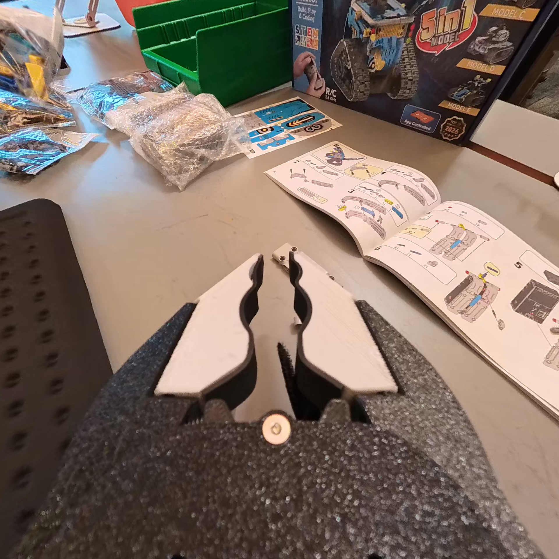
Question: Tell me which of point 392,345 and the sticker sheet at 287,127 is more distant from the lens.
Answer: the sticker sheet at 287,127

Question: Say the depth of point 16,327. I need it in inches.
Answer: 7.2 inches

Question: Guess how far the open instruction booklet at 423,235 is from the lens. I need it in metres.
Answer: 0.231 metres

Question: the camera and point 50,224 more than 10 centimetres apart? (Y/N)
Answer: Y

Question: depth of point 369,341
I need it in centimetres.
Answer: 7.7 centimetres

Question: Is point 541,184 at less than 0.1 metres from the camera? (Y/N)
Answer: N

